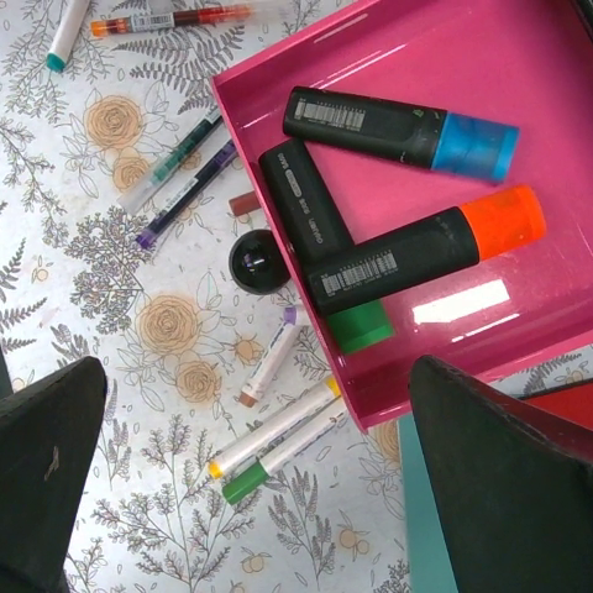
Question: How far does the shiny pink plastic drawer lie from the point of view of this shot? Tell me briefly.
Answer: I'd say 24.6 cm.

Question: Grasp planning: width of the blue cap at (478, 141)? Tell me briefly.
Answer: 3.1 cm or so.

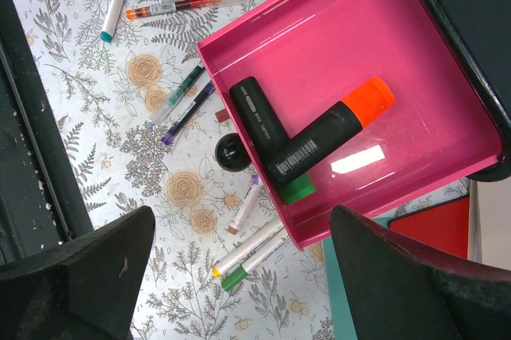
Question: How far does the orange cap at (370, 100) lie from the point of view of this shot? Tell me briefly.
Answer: I'd say 22.2 cm.

